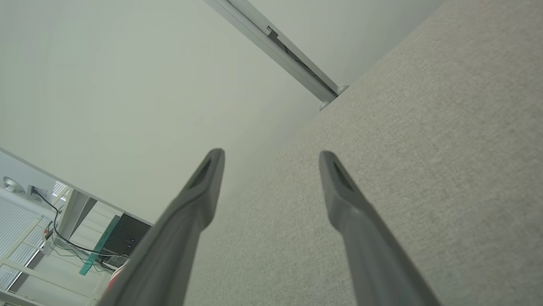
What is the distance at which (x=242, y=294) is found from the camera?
28.9 centimetres

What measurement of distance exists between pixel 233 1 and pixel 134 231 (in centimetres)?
213.9

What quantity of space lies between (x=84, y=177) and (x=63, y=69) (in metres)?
0.471

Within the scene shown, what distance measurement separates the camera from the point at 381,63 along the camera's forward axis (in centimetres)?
35.2

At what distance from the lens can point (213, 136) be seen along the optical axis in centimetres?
80.2

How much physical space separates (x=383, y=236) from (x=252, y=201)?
13.97 inches

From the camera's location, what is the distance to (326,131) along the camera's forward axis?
35.1cm

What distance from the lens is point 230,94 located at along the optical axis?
0.704 meters

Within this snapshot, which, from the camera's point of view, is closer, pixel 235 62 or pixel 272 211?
pixel 272 211

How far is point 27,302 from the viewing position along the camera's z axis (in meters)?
2.045

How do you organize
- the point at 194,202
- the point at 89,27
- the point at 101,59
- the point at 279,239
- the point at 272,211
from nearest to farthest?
the point at 194,202 < the point at 279,239 < the point at 272,211 < the point at 89,27 < the point at 101,59

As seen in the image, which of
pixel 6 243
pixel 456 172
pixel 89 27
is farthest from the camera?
pixel 6 243

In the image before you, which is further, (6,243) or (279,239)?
(6,243)

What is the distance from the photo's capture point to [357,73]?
0.640 meters

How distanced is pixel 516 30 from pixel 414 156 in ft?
0.452

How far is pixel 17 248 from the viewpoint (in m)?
2.145

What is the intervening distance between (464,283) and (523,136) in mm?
100

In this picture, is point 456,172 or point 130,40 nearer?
point 456,172

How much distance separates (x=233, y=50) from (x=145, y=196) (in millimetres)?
743

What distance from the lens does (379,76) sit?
1.079ft

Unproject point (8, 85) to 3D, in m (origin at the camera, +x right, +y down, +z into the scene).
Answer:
(-0.846, -0.216, 0.734)

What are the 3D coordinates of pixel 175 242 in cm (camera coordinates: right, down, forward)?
(-2.6, 2.4, 6.7)

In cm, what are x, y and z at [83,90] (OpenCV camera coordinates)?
(-58.3, -19.4, 72.9)
